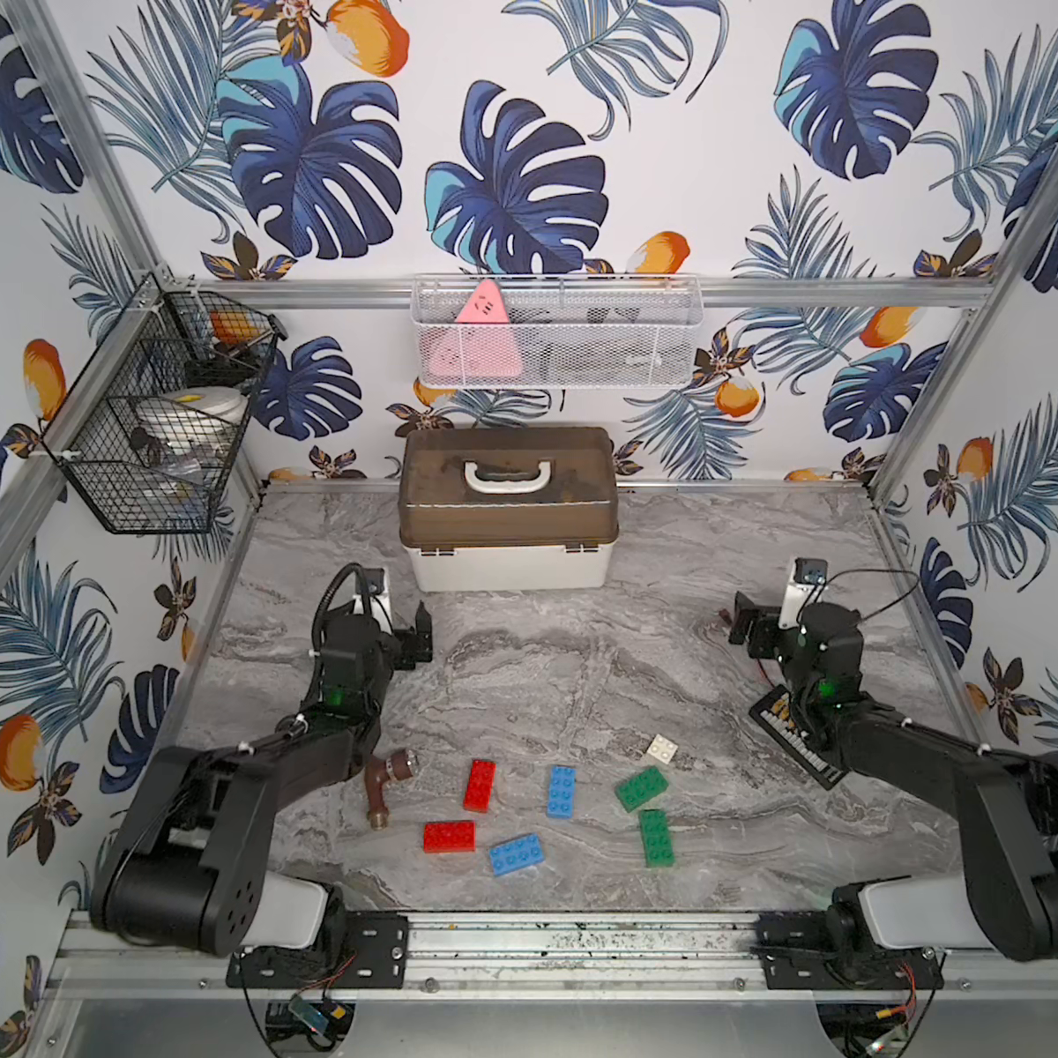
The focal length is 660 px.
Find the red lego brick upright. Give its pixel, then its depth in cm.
(481, 772), 88.1 cm
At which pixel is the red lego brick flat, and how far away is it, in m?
(437, 834), 0.832 m
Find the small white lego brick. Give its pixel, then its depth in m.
(661, 748), 0.903 m
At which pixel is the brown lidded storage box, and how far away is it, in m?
(509, 516), 0.955 m
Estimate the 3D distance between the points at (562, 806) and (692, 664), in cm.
30.1
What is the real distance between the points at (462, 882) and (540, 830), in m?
0.116
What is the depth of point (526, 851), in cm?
82.1
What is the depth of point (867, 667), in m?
1.001
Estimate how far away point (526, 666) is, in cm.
99.9
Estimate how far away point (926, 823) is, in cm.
85.4
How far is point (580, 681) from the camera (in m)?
0.989
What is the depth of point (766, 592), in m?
1.090
